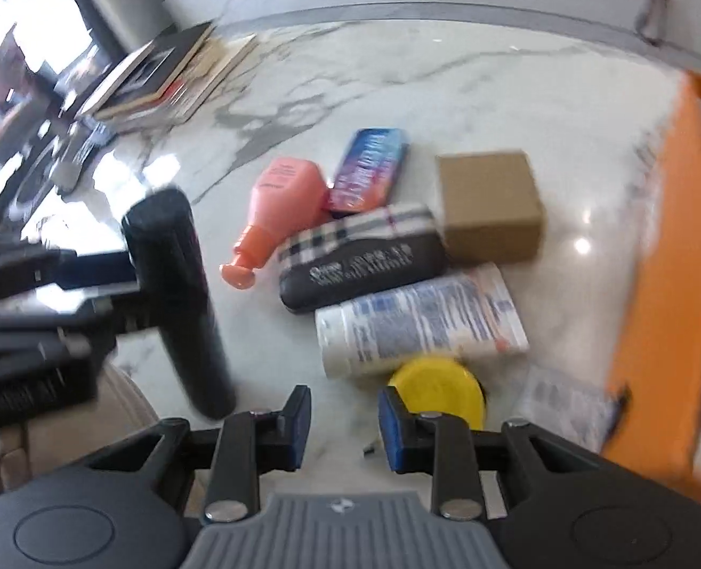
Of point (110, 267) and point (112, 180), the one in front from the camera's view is point (110, 267).
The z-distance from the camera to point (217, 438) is 8.5 cm.
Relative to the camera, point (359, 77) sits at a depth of 39.9 cm.
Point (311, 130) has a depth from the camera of 36.6 cm.
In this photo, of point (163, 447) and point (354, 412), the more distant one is point (354, 412).
